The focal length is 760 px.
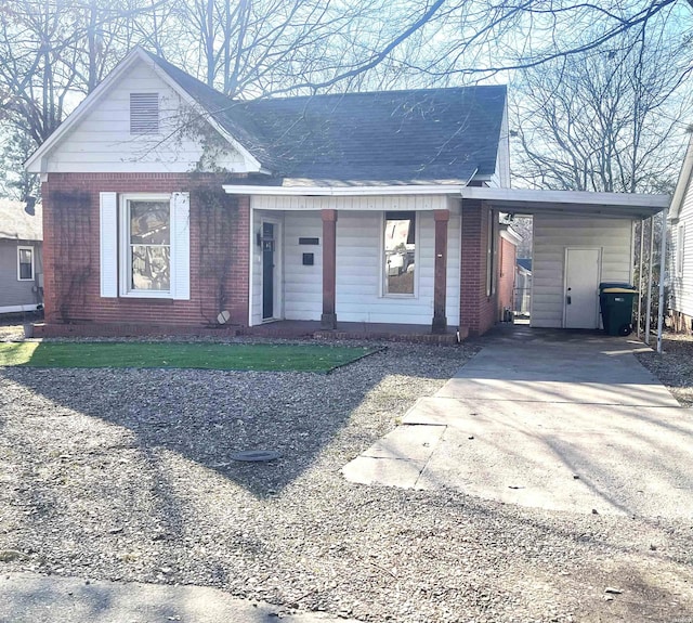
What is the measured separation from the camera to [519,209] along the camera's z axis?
18203 millimetres

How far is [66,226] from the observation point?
1669 centimetres

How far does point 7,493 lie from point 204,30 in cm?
2187

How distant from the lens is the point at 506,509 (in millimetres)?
5316

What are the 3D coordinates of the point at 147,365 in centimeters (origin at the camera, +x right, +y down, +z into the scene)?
(-311, 85, 1182)

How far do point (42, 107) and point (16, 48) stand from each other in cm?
392

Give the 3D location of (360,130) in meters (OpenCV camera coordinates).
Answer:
(0.33, -4.36, 18.23)

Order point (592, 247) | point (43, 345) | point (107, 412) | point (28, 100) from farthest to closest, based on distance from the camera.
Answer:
point (28, 100)
point (592, 247)
point (43, 345)
point (107, 412)

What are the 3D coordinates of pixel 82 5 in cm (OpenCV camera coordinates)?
(-303, -351, 870)

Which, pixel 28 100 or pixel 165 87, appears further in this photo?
pixel 28 100

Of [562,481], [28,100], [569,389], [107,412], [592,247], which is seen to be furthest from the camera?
[28,100]

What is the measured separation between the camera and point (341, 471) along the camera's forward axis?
20.4 feet

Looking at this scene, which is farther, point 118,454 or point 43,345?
point 43,345

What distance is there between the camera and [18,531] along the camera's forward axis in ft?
16.0

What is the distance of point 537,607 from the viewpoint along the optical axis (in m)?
3.79

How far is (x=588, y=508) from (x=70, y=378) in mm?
7799

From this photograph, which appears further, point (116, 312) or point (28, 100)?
point (28, 100)

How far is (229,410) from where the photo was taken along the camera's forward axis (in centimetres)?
864

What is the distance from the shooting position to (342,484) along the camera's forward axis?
231 inches

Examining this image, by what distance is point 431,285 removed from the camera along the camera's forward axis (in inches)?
650

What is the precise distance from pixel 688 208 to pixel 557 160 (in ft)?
37.7

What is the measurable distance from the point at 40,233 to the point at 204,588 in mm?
28464

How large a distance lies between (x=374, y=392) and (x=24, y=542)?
557 centimetres
